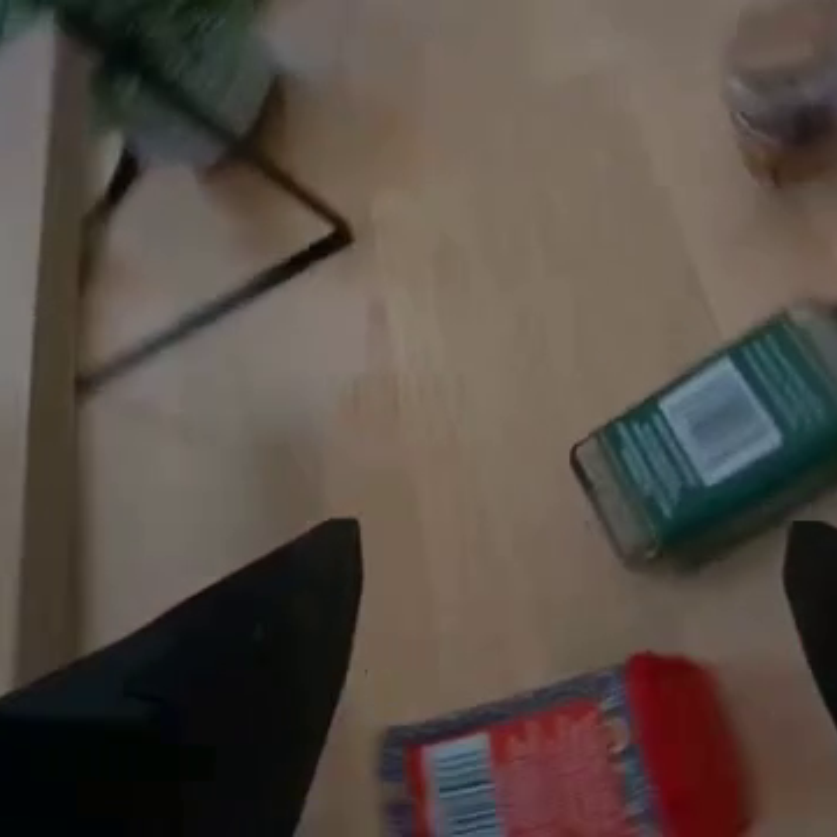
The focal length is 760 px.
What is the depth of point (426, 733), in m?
0.19
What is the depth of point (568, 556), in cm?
25.9
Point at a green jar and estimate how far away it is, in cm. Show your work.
Location: (770, 419)
Edges: (732, 344), (822, 488)
Size in pixels = sqrt((822 - 732)**2 + (488 - 344)**2) = 170 px
Actual size ~ 4.6 cm
Distance = focal length * actual size / size in pixels = 760 * 4.6 / 170 = 20.6 cm
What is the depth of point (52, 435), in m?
0.18
